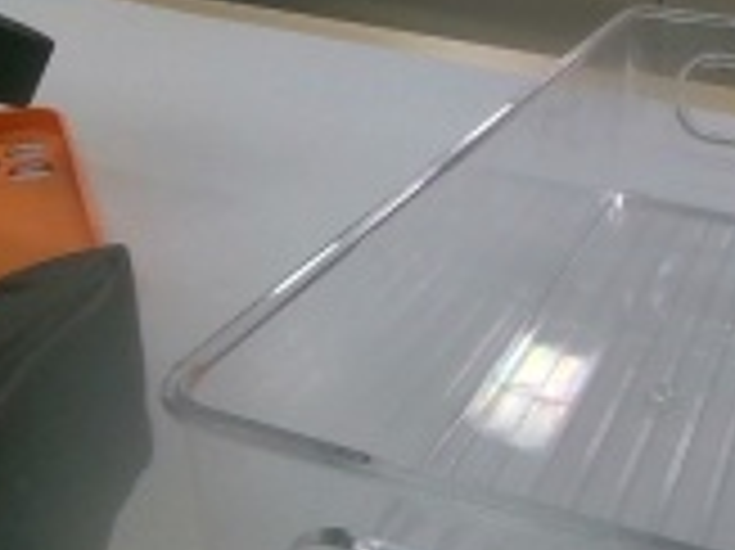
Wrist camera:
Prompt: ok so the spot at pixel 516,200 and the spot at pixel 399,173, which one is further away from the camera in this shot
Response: spot at pixel 399,173

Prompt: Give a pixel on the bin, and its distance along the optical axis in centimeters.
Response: 592,326, 28.6 cm

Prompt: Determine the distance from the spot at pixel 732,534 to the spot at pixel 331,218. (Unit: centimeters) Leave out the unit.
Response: 18.9

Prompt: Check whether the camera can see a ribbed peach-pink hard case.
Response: No.

